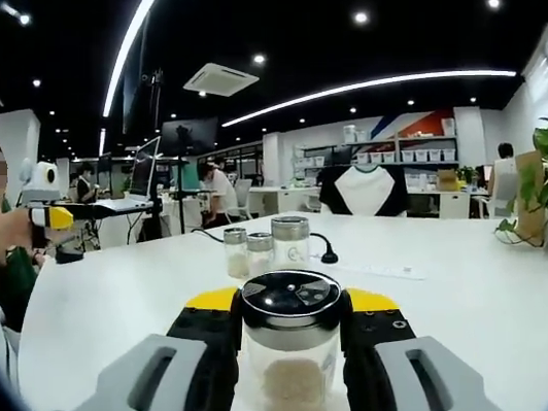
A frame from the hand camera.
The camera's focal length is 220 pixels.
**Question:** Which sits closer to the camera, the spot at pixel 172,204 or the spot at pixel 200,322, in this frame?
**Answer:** the spot at pixel 200,322

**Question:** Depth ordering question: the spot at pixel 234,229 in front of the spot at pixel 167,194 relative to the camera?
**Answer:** yes

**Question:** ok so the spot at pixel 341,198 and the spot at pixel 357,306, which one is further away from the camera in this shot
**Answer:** the spot at pixel 341,198

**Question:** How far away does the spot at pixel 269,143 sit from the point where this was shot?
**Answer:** 5647 mm

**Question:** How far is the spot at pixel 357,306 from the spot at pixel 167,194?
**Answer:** 2494 mm

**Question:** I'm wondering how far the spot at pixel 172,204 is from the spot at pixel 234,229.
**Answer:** 1834 mm

